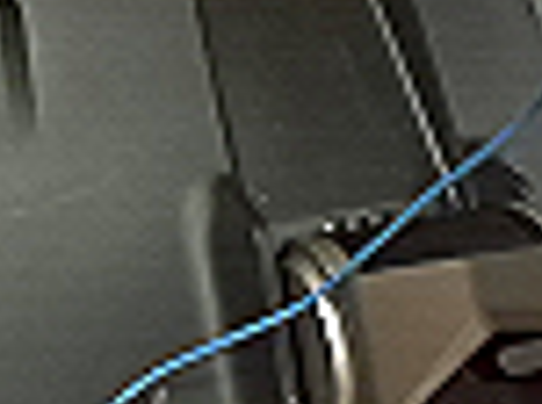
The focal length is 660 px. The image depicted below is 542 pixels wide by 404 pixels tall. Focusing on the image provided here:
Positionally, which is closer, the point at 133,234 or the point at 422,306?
the point at 422,306

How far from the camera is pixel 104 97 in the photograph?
0.429 metres

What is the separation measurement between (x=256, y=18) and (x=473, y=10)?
0.191 metres

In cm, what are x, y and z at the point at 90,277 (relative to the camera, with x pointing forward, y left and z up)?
(40.2, 11.0, -4.6)

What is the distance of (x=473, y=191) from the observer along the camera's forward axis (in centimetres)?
52.8

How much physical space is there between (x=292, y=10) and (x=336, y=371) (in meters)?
0.309

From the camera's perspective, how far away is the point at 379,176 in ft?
1.666

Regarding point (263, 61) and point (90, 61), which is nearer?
point (90, 61)

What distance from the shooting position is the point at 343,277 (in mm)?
342

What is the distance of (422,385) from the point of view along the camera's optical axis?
0.310m

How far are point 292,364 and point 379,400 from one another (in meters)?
0.056

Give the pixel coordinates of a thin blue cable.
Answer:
(458, 176)

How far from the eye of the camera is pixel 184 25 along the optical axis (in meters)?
0.458

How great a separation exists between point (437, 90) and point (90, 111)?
27.5 centimetres

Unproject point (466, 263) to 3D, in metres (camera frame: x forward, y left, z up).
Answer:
(0.280, -0.082, -0.025)

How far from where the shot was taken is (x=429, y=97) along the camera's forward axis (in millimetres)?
533

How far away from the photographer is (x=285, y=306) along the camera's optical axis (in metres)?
0.381

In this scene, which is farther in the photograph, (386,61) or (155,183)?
(386,61)
